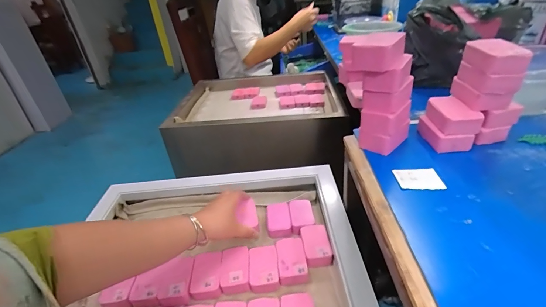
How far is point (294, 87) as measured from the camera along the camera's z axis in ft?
3.358

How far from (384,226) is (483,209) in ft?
0.347

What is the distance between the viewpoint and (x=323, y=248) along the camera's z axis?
475 millimetres

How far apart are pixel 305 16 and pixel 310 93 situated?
12.15 inches

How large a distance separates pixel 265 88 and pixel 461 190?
82.3 cm

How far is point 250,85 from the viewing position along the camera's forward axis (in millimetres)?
1077

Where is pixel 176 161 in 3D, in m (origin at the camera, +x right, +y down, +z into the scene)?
(-0.266, 0.023, 0.782)

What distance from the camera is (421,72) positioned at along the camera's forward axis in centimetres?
58.7

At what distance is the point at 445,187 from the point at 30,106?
2.787m

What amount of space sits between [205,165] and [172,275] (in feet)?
1.252

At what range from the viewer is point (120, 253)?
0.342 m

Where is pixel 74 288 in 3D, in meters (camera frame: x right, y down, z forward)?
(-0.215, 0.146, 0.306)

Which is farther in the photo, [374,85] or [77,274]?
[374,85]

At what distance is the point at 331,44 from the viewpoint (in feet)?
3.424

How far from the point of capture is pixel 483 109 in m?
0.370

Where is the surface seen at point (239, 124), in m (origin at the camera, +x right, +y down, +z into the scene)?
(-0.087, -0.076, 0.746)

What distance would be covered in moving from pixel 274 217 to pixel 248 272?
135 mm

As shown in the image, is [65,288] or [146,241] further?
[146,241]

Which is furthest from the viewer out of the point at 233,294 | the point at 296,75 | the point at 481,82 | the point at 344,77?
the point at 296,75

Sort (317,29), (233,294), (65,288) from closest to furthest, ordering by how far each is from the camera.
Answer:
1. (65,288)
2. (233,294)
3. (317,29)

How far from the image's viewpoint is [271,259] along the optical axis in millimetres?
464

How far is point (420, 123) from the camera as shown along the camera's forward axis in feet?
1.386

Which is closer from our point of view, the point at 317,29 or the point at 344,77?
the point at 344,77
